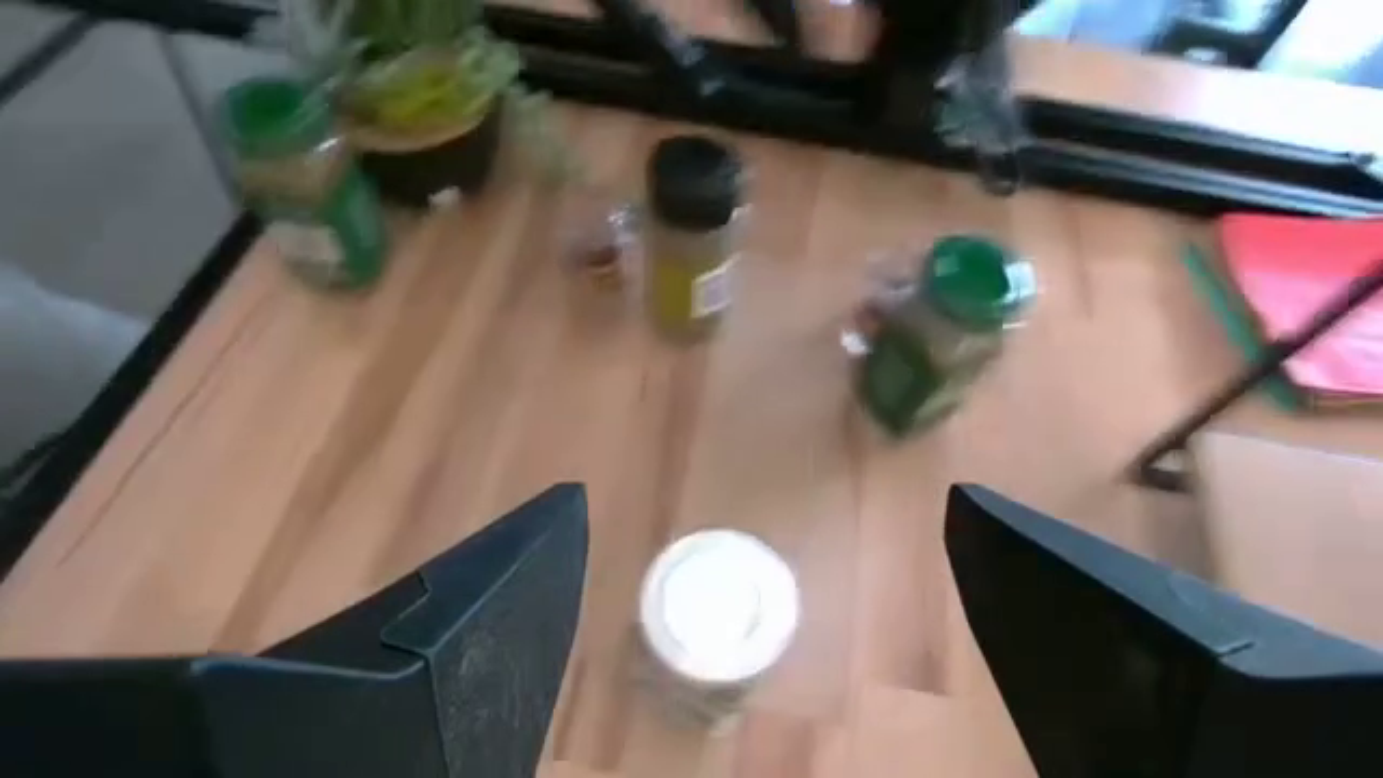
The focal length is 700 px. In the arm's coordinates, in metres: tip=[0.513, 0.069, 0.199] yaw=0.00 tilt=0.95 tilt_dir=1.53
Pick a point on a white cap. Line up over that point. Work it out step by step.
White cap: pixel (718, 601)
Spot straight below the gripper: (718, 665)
Error right in the image ≈ 0.000 m
Error up in the image ≈ 0.018 m
Image right, in the arm's axes = (cos(yaw), sin(yaw)) = (cos(0.00), sin(0.00)) = (1.000, 0.000)
Image up, in the arm's axes = (-sin(yaw), cos(yaw)) = (0.000, 1.000)
Move = error right × image right + error up × image up = 0.000 × (1.000, 0.000) + 0.018 × (0.000, 1.000) = (0.000, 0.018) m
Goal = tip + move = (0.513, 0.069) + (0.000, 0.018) = (0.513, 0.087) m
Length of the move = √(0.000² + 0.018²) = 0.018 m
Lined up before moving (within 0.02 m)? 0.018 < 0.02, so yes
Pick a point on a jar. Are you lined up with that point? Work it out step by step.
Jar: pixel (305, 186)
Spot straight below the gripper: (718, 665)
Error right in the image ≈ -0.188 m
Error up in the image ≈ 0.210 m
Image right, in the arm's axes = (cos(yaw), sin(yaw)) = (cos(0.00), sin(0.00)) = (1.000, 0.000)
Image up, in the arm's axes = (-sin(yaw), cos(yaw)) = (0.000, 1.000)
Move = error right × image right + error up × image up = -0.188 × (1.000, 0.000) + 0.210 × (0.000, 1.000) = (-0.188, 0.210) m
Goal = tip + move = (0.513, 0.069) + (-0.188, 0.210) = (0.325, 0.279) m
Length of the move = √((-0.188)² + 0.210²) = 0.282 m
Lined up (within 0.02 m)? 0.282 ≥ 0.02, so no
